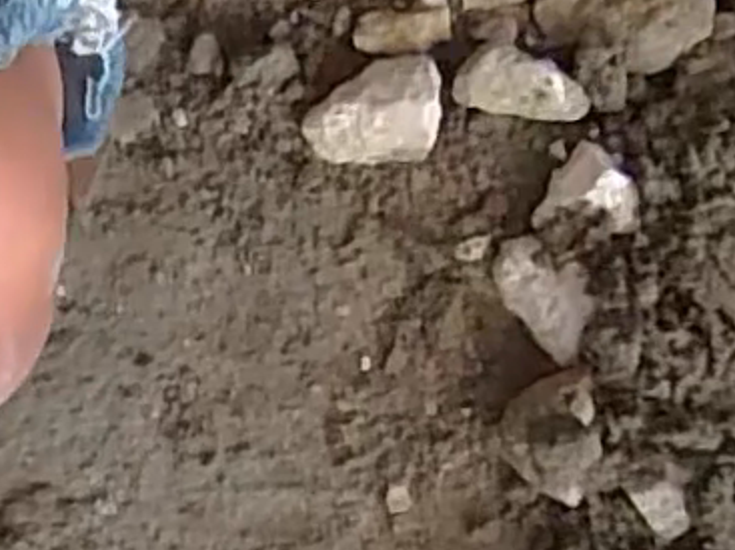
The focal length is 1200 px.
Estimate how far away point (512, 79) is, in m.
0.626
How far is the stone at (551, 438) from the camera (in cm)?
58.6
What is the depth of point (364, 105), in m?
0.620
